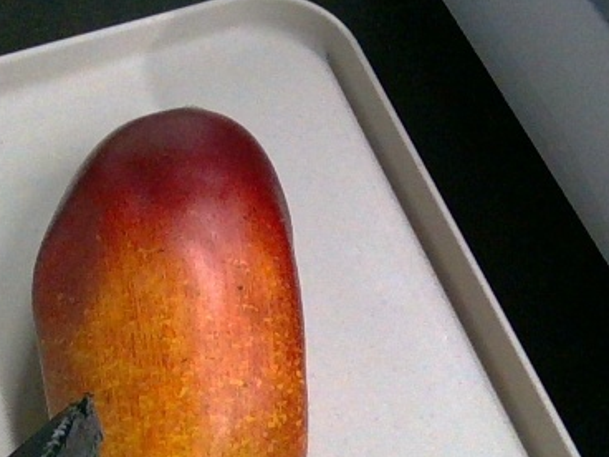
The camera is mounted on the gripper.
The mango is at a depth of 13.2 cm.
Compared with the fingertips, the mango sits off to the side by 3.6 cm left.
